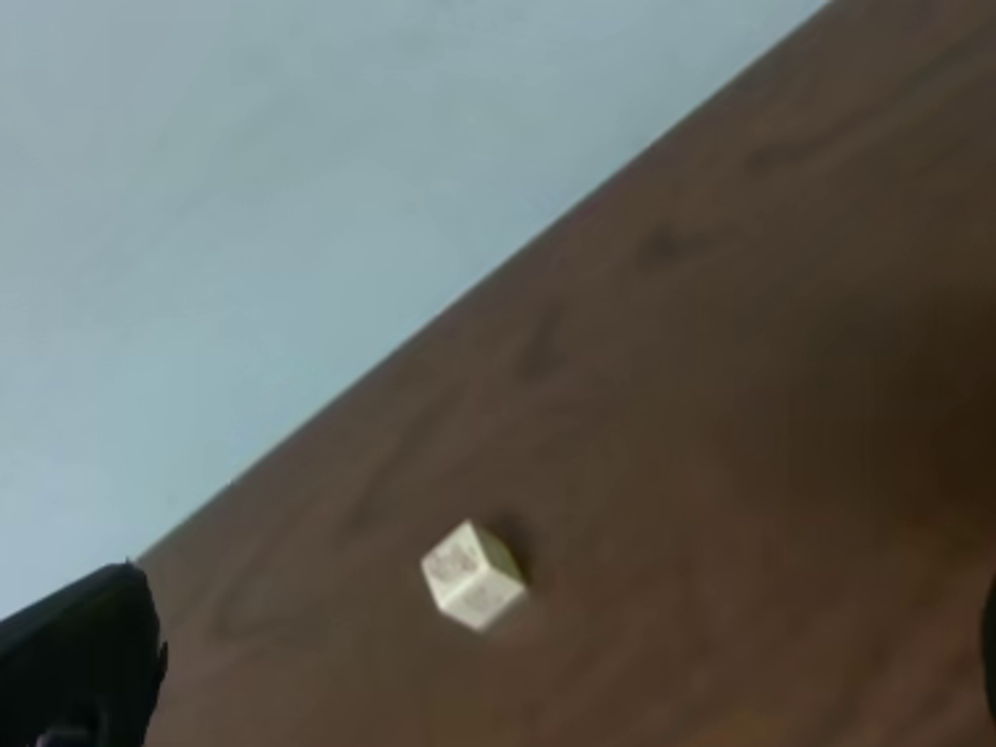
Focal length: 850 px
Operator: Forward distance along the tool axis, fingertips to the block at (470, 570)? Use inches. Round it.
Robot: approx. 9 inches
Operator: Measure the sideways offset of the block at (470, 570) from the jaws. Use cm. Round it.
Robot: left 4 centimetres
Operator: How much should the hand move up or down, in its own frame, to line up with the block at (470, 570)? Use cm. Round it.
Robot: down 18 centimetres
